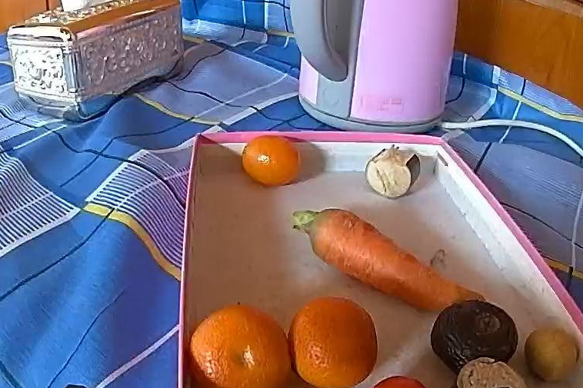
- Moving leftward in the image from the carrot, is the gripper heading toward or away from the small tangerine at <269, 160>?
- toward
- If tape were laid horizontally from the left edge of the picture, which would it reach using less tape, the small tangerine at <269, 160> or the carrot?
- the small tangerine
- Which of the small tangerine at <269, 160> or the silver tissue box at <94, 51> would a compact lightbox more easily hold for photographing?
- the small tangerine
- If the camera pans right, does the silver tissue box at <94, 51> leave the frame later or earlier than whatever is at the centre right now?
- earlier
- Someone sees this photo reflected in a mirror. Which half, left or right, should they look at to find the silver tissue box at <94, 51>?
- right
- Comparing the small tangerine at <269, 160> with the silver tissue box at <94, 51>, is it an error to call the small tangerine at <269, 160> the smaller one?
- no
